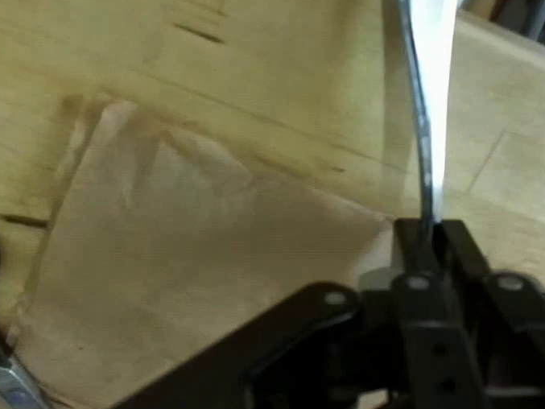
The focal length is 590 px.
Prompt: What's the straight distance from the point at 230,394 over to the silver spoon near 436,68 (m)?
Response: About 0.092 m apart.

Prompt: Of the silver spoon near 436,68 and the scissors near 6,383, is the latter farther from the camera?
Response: Yes.

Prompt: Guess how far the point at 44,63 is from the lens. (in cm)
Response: Its depth is about 16.5 cm.

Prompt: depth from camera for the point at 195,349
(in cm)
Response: I'd estimate 21.1 cm.

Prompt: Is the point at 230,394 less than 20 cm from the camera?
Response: Yes.

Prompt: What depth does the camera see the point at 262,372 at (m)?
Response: The point at 262,372 sits about 0.099 m away.

